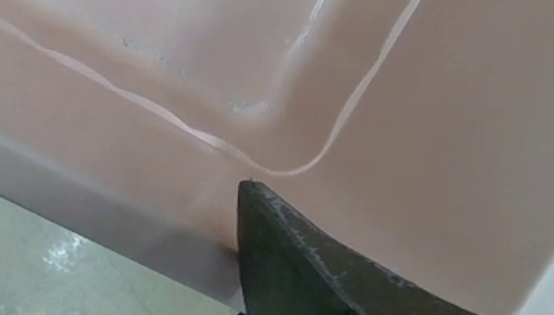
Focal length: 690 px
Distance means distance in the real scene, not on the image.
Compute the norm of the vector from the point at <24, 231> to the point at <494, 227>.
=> 7.1 in
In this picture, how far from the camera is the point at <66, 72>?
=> 9.7 in
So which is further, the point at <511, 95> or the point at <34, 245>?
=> The point at <34, 245>
